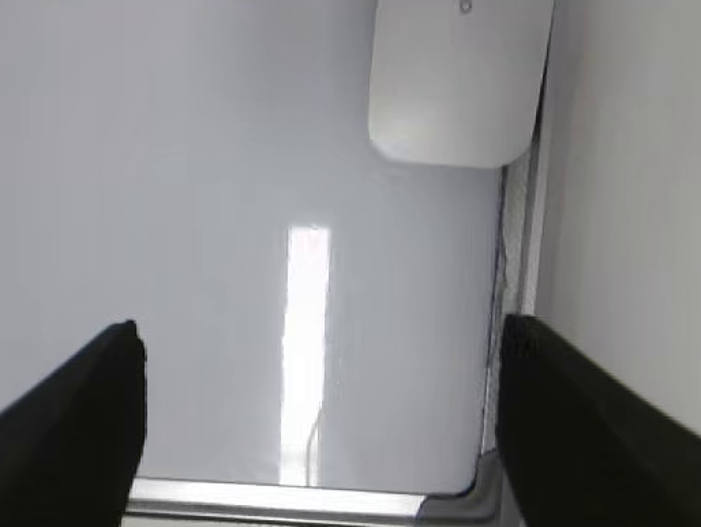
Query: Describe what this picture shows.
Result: Two dark gripper fingers frame a smooth, shiny grey surface with a bright strip of reflected light, a silver rounded-corner panel at the top and a metallic edge along the bottom.
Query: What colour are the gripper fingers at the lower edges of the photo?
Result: Black
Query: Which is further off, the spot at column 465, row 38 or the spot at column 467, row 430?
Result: The more distant is the spot at column 467, row 430.
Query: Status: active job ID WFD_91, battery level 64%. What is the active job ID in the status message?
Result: WFD_91
